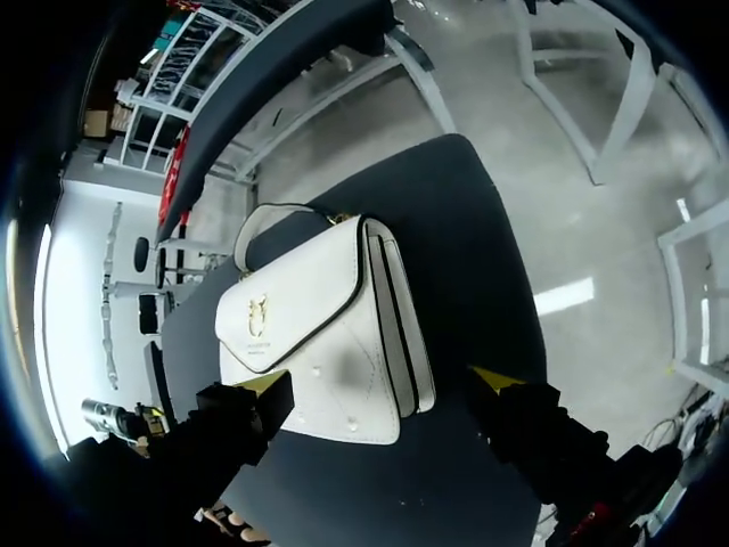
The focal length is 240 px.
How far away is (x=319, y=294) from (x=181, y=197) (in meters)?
1.035

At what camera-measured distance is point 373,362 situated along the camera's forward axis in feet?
0.368

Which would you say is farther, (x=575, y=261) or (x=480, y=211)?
(x=575, y=261)

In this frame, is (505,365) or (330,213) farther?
(330,213)

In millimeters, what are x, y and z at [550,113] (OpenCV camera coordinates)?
(778, -763, 667)

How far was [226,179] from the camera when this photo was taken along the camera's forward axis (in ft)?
4.795

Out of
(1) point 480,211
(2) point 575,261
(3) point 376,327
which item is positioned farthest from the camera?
(2) point 575,261

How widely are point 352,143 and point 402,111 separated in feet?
1.112

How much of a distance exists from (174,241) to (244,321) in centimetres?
142.4

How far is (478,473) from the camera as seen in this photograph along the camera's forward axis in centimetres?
12.8

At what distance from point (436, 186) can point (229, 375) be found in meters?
0.245

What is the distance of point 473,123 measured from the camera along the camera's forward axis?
0.859 meters

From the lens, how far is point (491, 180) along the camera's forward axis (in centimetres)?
14.8

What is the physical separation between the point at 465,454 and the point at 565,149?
1.106 m

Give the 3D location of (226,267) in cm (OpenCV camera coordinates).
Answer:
(-23.8, -2.4, 32.4)

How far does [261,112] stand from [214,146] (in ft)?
6.818

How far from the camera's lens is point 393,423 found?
0.102 meters

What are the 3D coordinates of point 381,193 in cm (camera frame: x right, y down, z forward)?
(0.2, -7.4, 19.1)

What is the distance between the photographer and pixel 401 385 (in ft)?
0.379

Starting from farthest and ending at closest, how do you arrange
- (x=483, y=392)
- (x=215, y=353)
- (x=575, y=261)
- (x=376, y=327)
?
(x=575, y=261), (x=215, y=353), (x=376, y=327), (x=483, y=392)

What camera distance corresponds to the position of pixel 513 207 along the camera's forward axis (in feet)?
2.557

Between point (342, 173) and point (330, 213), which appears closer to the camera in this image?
point (330, 213)

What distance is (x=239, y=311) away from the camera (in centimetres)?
17.6
